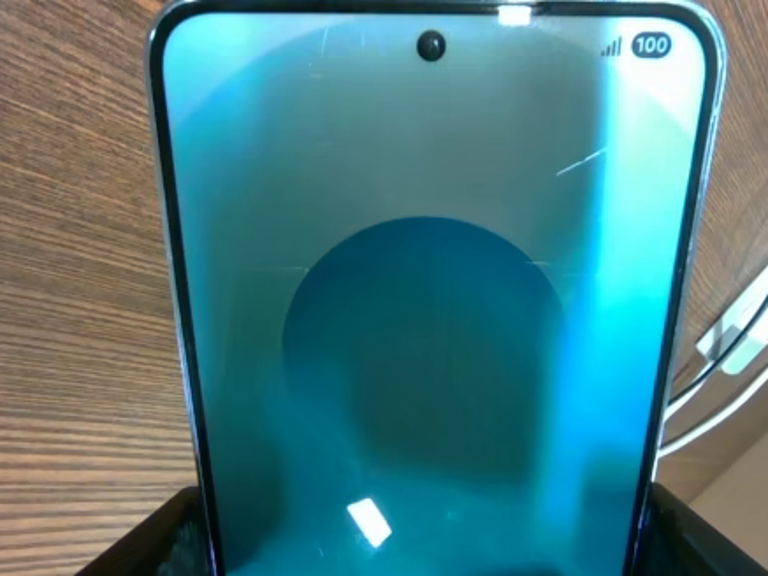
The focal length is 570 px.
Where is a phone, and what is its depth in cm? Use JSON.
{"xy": [434, 157], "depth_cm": 7.4}
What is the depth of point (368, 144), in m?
0.073
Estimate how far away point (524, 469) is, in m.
0.089
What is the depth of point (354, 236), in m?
0.078
